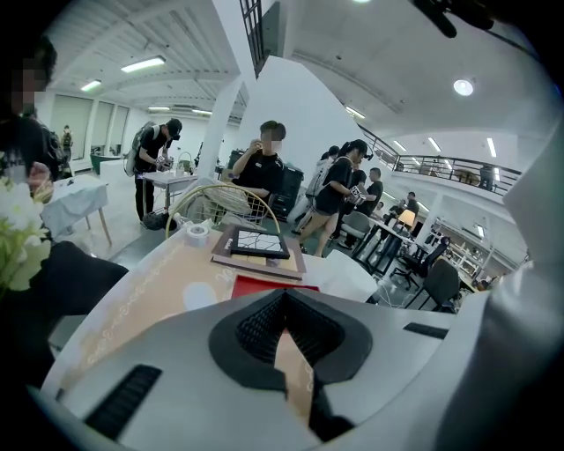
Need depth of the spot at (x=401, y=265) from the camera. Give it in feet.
Approx. 8.0 feet
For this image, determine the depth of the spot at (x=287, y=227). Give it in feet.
Approx. 8.0 feet
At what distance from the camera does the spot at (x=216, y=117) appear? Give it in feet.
Approx. 5.4 feet
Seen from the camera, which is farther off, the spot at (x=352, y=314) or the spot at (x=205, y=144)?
The spot at (x=205, y=144)
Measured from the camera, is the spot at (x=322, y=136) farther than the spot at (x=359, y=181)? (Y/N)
Y
